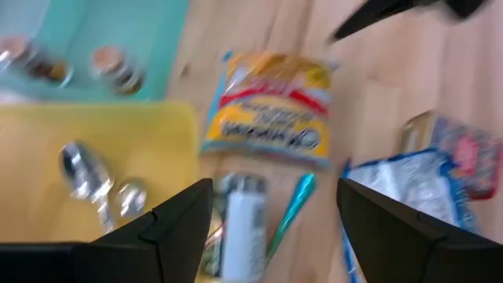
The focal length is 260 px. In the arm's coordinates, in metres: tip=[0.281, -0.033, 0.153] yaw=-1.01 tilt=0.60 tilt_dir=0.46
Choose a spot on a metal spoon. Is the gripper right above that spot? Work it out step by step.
Metal spoon: pixel (86, 173)
Going straight down, the gripper lands at: (257, 198)
Error right in the image: about -0.169 m
Error up in the image: about 0.026 m
Image right, in the arm's axes = (cos(yaw), sin(yaw)) = (cos(-1.01), sin(-1.01)) = (0.532, -0.847)
Image up, in the arm's axes = (-sin(yaw), cos(yaw)) = (0.847, 0.532)
Move = error right * image right + error up * image up = -0.169 * (0.532, -0.847) + 0.026 * (0.847, 0.532) = (-0.068, 0.157) m
New position = tip + move = (0.281, -0.033) + (-0.068, 0.157) = (0.213, 0.124) m
Distance to move = sqrt((-0.068)^2 + 0.157^2) = 0.171 m
Lined up (within 0.02 m)? 0.171 >= 0.02, so no
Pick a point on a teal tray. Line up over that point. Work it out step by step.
Teal tray: pixel (82, 24)
Going straight down, the gripper lands at: (257, 198)
Error right in the image: about -0.212 m
Error up in the image: about 0.212 m
Image right, in the arm's axes = (cos(yaw), sin(yaw)) = (cos(-1.01), sin(-1.01)) = (0.532, -0.847)
Image up, in the arm's axes = (-sin(yaw), cos(yaw)) = (0.847, 0.532)
Move = error right * image right + error up * image up = -0.212 * (0.532, -0.847) + 0.212 * (0.847, 0.532) = (0.067, 0.292) m
New position = tip + move = (0.281, -0.033) + (0.067, 0.292) = (0.348, 0.259) m
Distance to move = sqrt(0.067^2 + 0.292^2) = 0.300 m
Lined up before the move (within 0.02 m)? 0.300 >= 0.02, so no
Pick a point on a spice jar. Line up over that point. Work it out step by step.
Spice jar: pixel (112, 67)
Going straight down, the gripper lands at: (257, 198)
Error right in the image: about -0.135 m
Error up in the image: about 0.119 m
Image right, in the arm's axes = (cos(yaw), sin(yaw)) = (cos(-1.01), sin(-1.01)) = (0.532, -0.847)
Image up, in the arm's axes = (-sin(yaw), cos(yaw)) = (0.847, 0.532)
Move = error right * image right + error up * image up = -0.135 * (0.532, -0.847) + 0.119 * (0.847, 0.532) = (0.029, 0.178) m
New position = tip + move = (0.281, -0.033) + (0.029, 0.178) = (0.310, 0.145) m
Distance to move = sqrt(0.029^2 + 0.178^2) = 0.180 m
Lined up before the move (within 0.02 m)? 0.180 >= 0.02, so no
